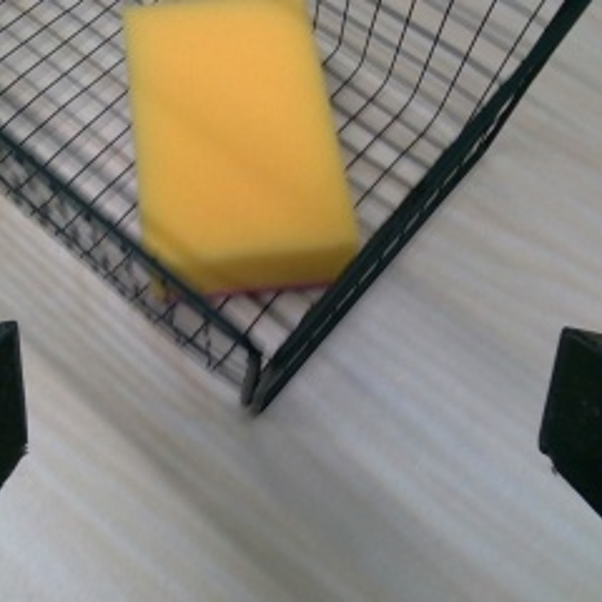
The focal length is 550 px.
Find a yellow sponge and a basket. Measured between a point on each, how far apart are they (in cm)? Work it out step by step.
Yellow sponge: pixel (249, 227), depth ≈ 17.7 cm
Basket: pixel (3, 68), depth ≈ 23.6 cm
Gap in the image plane ≈ 13.0 cm
Depth gap = 23.6 − 17.7 = 5.9 cm
Distance = √(gap in the image plane² + depth gap²) = √(13.0² + 5.9²) = 14.3 cm
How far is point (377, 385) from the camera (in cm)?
18.8
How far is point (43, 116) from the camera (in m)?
0.227
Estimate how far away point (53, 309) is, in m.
0.196
